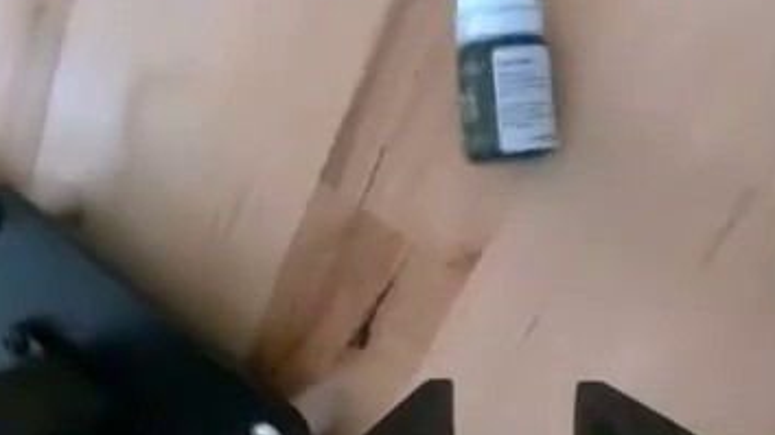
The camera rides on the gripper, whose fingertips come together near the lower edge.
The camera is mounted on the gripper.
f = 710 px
Work out how far the gripper fingertips are from the bottle seen at (506,36). In millimetres, please. Answer: 82
